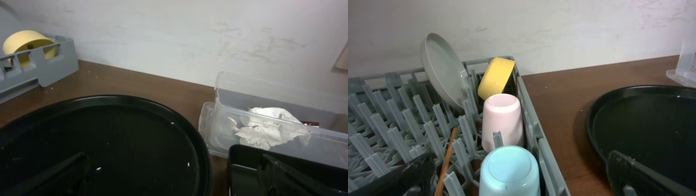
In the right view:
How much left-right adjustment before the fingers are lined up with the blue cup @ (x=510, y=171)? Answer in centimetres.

1.1 cm left

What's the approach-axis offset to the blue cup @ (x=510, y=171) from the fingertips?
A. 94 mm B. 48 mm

B. 48 mm

